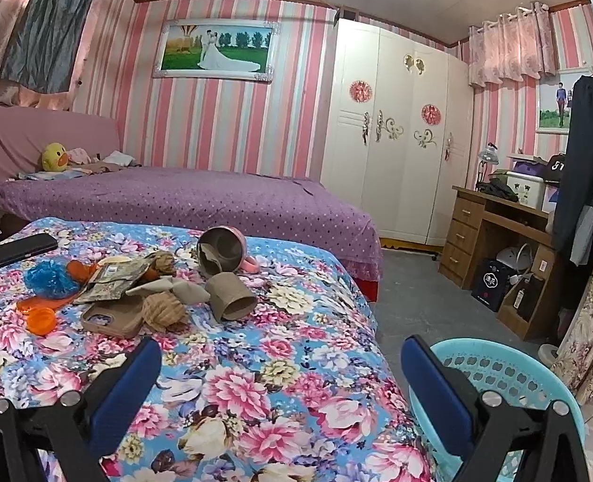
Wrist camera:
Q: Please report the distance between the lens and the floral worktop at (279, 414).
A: 21.1 centimeters.
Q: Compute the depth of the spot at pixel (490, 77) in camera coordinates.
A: 204.6 centimeters.
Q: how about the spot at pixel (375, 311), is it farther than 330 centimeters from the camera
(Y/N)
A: N.
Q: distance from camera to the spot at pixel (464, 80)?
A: 236.9 centimeters.
